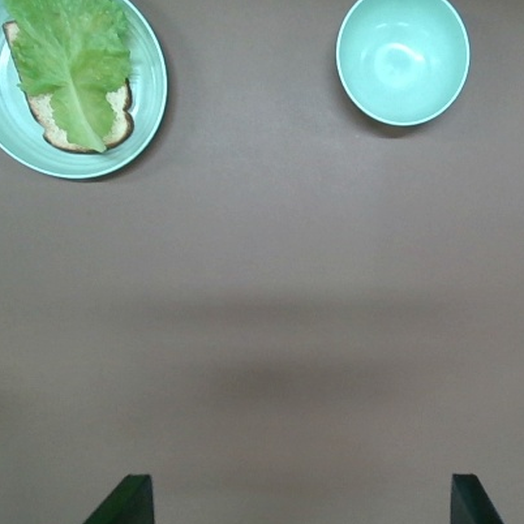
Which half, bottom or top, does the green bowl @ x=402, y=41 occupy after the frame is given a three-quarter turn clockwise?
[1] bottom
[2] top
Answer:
2
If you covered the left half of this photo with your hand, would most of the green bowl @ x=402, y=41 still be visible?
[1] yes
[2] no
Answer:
1
